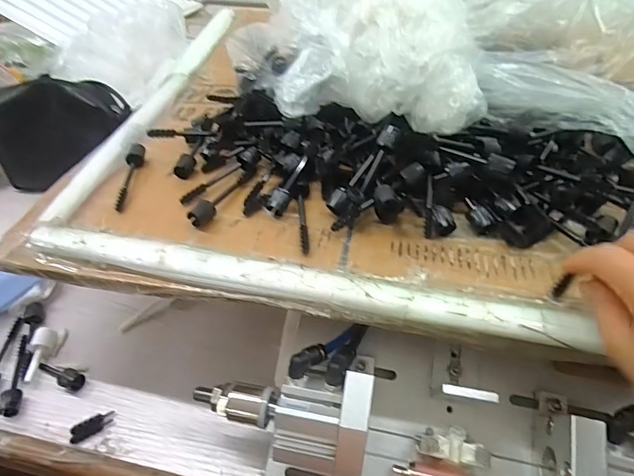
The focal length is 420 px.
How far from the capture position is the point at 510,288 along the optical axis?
0.980 ft

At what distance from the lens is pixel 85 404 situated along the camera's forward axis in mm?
399

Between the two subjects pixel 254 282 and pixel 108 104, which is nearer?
pixel 254 282

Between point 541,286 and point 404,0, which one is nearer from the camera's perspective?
point 541,286

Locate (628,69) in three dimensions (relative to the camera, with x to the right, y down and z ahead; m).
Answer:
(0.326, -0.176, 0.439)

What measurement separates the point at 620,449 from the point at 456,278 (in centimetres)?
14.8

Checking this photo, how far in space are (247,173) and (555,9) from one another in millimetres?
353

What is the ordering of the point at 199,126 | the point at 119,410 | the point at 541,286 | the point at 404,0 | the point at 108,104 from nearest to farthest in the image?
the point at 541,286
the point at 404,0
the point at 119,410
the point at 199,126
the point at 108,104

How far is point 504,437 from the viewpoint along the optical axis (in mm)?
333

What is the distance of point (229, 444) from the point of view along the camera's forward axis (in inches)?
14.81

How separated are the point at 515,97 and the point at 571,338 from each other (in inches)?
8.78

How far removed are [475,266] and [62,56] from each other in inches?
30.85

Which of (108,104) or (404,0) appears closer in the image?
(404,0)

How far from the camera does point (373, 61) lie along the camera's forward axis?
0.33m

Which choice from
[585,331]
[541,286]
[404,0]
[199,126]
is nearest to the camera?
[585,331]

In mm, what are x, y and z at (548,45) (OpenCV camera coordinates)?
(250, -208, 452)

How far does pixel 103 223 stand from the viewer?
36.3 cm

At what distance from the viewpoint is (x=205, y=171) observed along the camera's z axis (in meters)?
0.41

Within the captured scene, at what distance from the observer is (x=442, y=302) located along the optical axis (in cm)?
27.4

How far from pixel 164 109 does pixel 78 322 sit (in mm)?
263

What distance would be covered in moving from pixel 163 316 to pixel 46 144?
31.2 cm

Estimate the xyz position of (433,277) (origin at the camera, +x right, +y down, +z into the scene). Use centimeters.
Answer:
(8.5, 2.9, 30.6)

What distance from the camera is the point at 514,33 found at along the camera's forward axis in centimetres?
42.5
